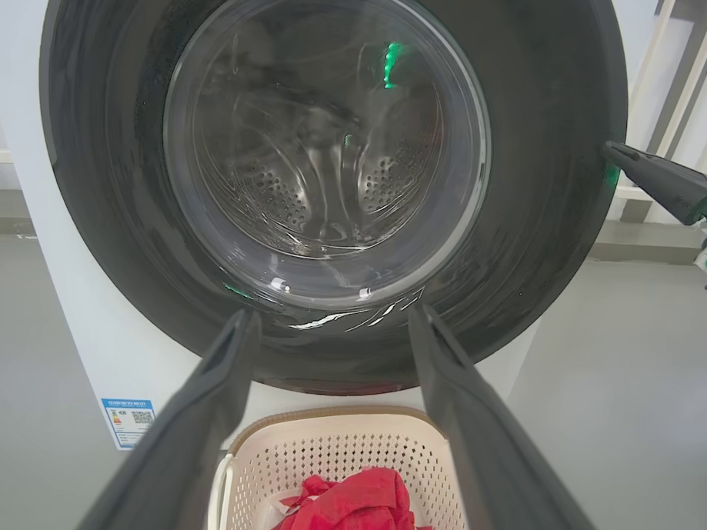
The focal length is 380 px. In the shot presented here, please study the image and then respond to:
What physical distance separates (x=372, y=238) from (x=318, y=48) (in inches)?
8.11

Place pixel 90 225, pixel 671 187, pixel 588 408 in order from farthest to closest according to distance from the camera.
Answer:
pixel 588 408 → pixel 90 225 → pixel 671 187

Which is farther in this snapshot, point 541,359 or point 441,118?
point 541,359

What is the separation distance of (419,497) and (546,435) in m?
0.30

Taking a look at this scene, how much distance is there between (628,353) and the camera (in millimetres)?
933

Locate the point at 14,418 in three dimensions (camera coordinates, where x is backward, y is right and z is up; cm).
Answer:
(-63.2, -61.0, -27.6)

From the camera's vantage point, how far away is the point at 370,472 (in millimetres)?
461

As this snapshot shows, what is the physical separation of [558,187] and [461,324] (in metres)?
0.17

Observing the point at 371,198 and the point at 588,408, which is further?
the point at 588,408

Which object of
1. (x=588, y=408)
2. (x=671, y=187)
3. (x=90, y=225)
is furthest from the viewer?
(x=588, y=408)

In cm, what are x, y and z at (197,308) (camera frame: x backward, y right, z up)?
(-41.7, -17.5, -5.0)

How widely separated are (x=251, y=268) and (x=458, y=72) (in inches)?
11.72

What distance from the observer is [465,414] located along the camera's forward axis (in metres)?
0.07

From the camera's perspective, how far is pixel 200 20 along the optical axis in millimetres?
314

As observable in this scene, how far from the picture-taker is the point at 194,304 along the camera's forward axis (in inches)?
16.34

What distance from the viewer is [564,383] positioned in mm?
819

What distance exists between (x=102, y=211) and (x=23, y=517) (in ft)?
1.62

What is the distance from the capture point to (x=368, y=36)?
345 millimetres

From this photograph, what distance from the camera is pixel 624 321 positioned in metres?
1.06

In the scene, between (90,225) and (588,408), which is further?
(588,408)

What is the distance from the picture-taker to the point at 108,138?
0.34 metres

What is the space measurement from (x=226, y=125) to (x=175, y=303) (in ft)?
0.65

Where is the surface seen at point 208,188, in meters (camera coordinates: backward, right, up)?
(-0.413, -0.159, 0.084)
